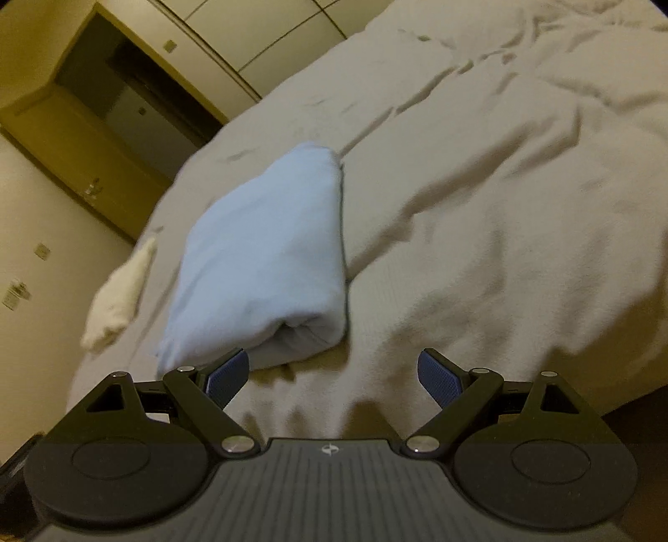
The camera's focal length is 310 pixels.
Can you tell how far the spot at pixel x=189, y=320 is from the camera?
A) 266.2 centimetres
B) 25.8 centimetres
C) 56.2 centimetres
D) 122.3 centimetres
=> B
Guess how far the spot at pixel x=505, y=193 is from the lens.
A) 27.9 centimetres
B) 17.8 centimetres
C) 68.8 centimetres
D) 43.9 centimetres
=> B
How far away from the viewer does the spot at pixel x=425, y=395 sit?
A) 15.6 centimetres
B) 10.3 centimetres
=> A
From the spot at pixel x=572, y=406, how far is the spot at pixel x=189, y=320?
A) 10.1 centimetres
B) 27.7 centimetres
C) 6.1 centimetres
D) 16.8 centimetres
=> B
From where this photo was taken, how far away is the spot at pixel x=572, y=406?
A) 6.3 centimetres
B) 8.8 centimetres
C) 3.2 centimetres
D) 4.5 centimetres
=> A
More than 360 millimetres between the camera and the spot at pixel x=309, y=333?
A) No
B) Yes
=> A
